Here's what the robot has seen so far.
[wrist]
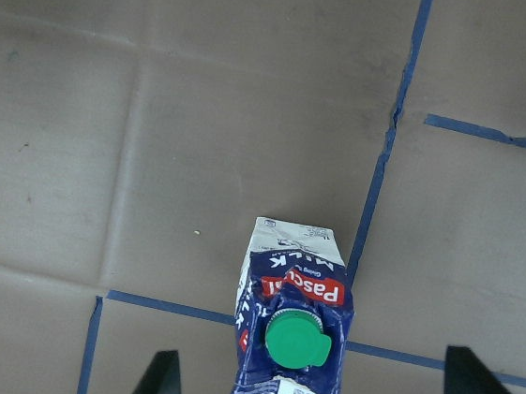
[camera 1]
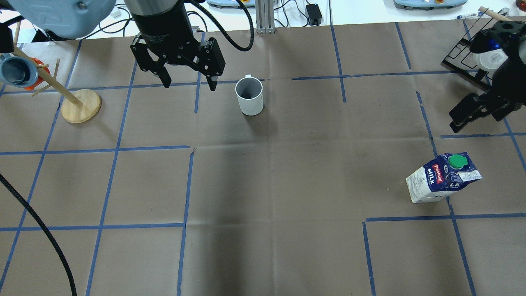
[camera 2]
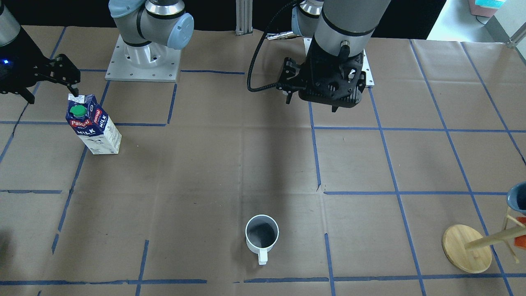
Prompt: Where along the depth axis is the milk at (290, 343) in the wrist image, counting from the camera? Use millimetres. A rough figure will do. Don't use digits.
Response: two hundred thirty-four millimetres

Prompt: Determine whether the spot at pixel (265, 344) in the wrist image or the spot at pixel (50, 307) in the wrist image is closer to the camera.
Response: the spot at pixel (265, 344) in the wrist image

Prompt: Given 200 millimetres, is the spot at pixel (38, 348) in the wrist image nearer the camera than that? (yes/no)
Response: no

